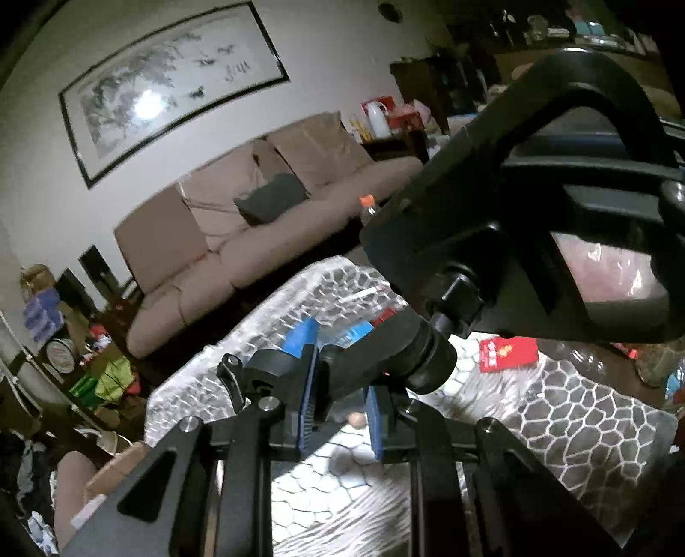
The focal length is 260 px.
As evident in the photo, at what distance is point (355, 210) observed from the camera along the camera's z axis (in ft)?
4.086

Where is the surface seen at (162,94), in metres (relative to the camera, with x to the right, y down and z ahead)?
(-1.236, -1.332, 1.128)

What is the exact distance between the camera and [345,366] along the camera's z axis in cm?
9.9

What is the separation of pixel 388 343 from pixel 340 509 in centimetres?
27.5

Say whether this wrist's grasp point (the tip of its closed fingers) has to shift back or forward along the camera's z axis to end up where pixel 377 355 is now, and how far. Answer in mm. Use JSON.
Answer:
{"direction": "back", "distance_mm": 41}

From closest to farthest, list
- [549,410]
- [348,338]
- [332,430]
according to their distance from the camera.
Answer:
[549,410] → [332,430] → [348,338]

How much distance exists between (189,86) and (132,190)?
826 millimetres

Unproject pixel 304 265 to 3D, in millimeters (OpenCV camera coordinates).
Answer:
(-172, -98, 1203)

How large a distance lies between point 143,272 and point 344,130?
1.642 meters

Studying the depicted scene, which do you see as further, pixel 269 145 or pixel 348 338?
pixel 269 145

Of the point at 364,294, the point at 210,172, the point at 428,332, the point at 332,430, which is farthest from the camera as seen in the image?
the point at 210,172

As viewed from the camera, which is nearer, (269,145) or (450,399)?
(450,399)

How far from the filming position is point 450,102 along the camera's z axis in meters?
1.935

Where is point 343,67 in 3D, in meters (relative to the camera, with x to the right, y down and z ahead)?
(0.015, -1.912, 1.710)

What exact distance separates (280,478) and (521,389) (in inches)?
13.22

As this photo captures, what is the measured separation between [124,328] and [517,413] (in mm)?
1413

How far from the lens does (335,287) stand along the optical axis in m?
0.603

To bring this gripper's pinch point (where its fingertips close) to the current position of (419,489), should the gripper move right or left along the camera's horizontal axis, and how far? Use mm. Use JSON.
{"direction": "right", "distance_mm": 18}

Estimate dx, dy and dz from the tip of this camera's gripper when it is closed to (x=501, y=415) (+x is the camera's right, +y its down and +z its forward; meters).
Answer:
(0.192, 0.119, 0.117)

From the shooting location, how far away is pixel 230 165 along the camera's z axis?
1.352 meters

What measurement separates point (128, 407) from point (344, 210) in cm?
158.0

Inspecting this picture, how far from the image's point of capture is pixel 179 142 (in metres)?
1.340

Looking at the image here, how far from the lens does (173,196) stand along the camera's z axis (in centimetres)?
128.1

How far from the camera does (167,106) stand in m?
1.190

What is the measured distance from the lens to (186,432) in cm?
6.1

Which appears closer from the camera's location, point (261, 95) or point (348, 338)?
point (348, 338)

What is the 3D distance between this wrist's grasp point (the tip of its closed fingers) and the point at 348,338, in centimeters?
27.6
